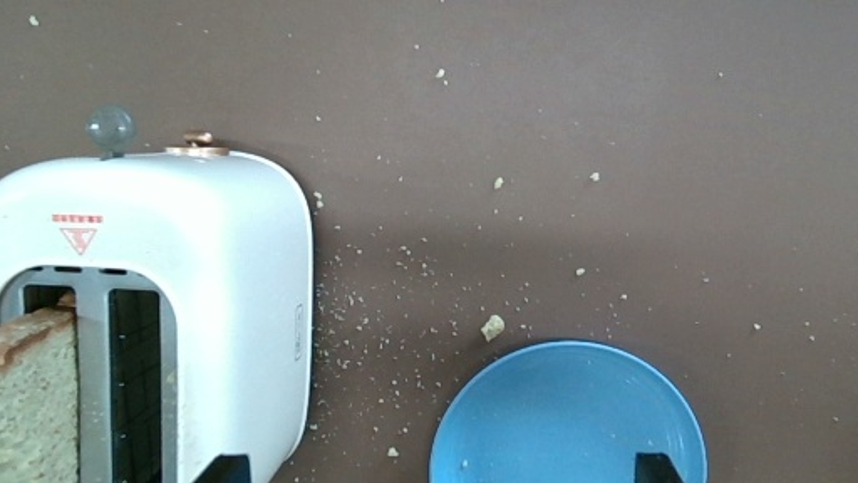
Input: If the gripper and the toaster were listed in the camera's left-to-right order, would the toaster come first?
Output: yes
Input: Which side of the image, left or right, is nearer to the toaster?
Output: left
